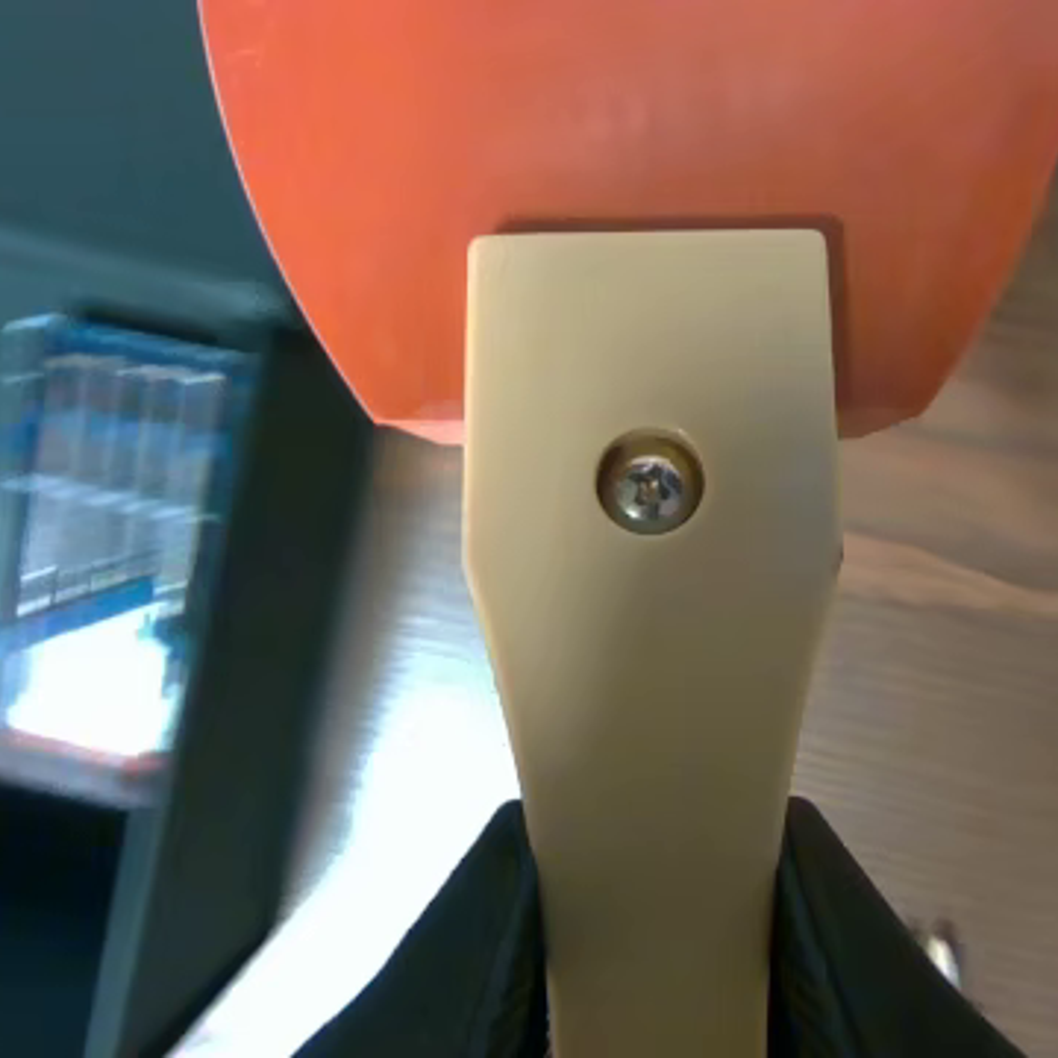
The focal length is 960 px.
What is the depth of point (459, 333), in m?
0.083
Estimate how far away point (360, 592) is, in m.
0.279
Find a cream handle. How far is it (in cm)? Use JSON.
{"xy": [650, 333], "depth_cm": 7.7}
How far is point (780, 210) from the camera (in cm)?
7.8
